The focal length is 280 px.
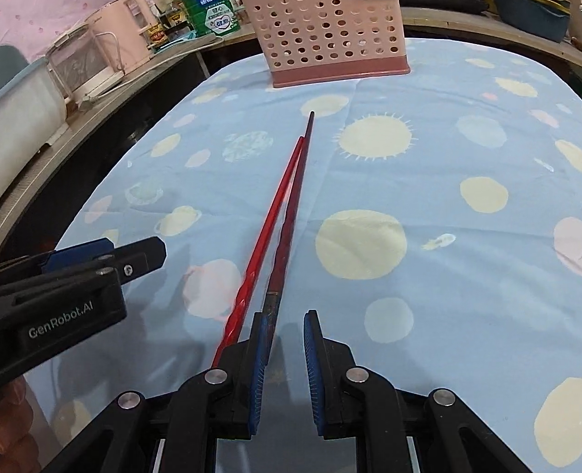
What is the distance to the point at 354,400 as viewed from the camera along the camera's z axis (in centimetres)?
7.0

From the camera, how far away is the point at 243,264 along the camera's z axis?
176 millimetres

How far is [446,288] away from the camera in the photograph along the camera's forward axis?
13.0 cm

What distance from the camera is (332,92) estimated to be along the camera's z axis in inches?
11.54

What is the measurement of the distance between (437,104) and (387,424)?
275 millimetres

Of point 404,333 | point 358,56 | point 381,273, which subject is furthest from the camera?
point 358,56

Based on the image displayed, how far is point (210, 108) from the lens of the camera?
1.211ft

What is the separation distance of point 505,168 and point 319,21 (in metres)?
0.258

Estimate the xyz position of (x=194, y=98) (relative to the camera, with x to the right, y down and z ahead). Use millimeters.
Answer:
(-162, -238, 428)

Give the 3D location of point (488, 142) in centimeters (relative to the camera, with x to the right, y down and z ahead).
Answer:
(16.1, -7.9, 18.3)

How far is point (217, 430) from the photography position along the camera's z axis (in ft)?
0.201

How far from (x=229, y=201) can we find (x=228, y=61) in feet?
2.518

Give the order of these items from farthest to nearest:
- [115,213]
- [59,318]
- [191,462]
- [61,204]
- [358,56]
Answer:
1. [61,204]
2. [358,56]
3. [115,213]
4. [59,318]
5. [191,462]

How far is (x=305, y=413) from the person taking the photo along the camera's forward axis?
0.365 ft

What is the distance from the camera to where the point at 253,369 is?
0.080m

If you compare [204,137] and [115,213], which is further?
[204,137]

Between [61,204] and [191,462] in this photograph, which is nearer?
[191,462]

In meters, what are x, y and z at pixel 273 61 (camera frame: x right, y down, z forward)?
(-0.021, -0.231, 0.324)

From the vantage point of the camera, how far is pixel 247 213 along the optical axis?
20.4cm

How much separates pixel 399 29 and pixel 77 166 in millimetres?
723

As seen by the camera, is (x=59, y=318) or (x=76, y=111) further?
(x=76, y=111)

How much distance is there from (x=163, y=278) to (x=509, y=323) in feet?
0.710

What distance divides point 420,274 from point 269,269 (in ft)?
0.284
